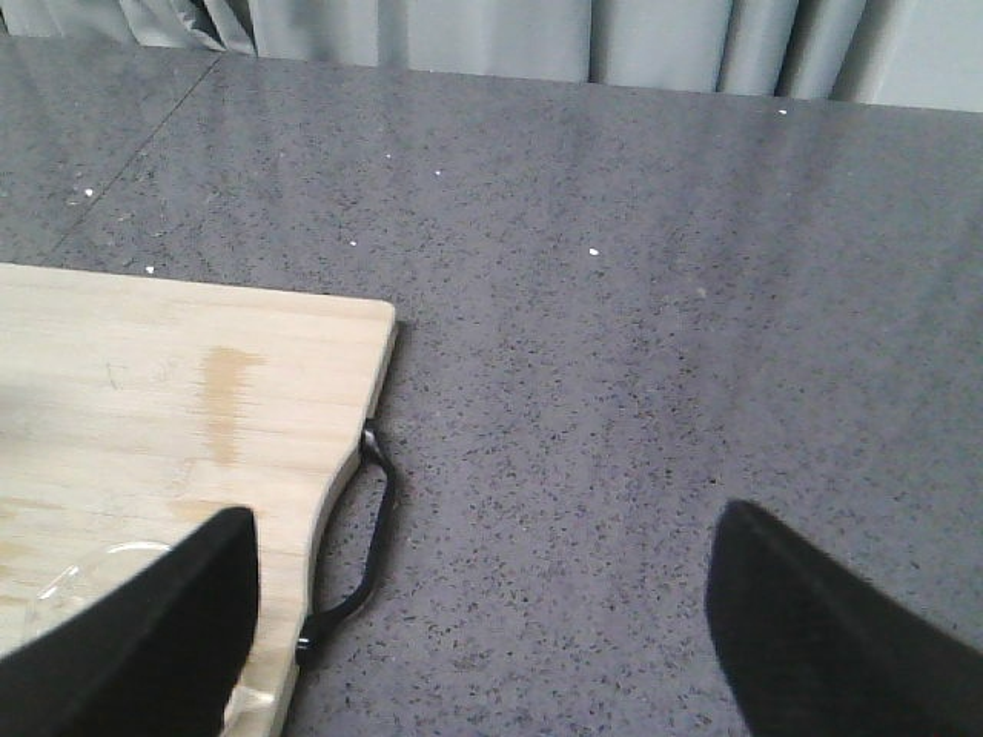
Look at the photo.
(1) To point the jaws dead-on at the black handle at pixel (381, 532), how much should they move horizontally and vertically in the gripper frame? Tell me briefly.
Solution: You'd move 1.8 inches left and 4.3 inches down.
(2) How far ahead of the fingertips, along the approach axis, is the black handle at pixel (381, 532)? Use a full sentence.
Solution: The along-axis distance from the fingertips to the black handle at pixel (381, 532) works out to 6.7 inches.
